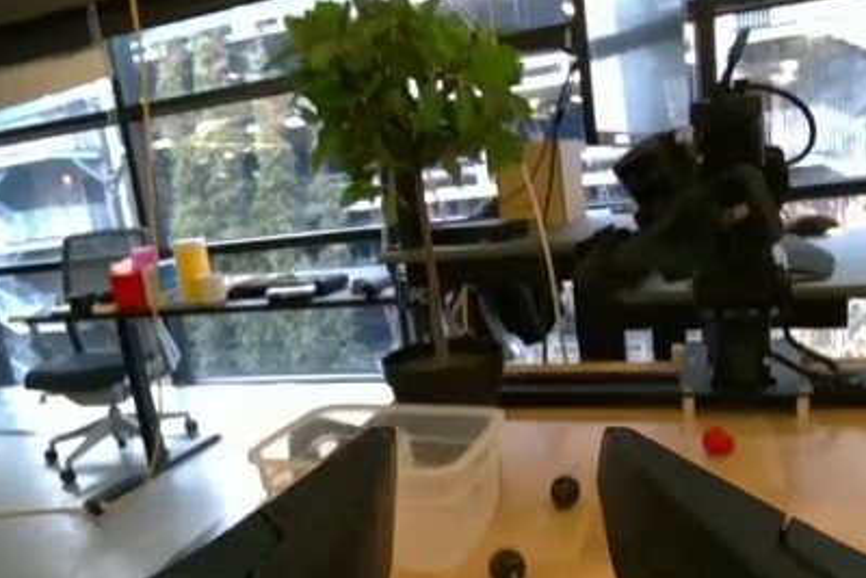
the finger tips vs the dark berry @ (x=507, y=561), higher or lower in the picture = higher
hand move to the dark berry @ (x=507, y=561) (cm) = right 3, down 24, forward 29
